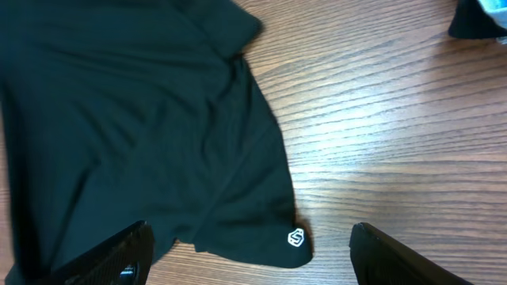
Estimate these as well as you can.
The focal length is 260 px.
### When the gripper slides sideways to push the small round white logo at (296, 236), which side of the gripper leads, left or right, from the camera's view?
right

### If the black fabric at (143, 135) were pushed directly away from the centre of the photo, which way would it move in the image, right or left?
left

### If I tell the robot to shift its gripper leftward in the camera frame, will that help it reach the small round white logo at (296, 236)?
no

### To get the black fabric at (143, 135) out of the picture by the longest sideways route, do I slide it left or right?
right

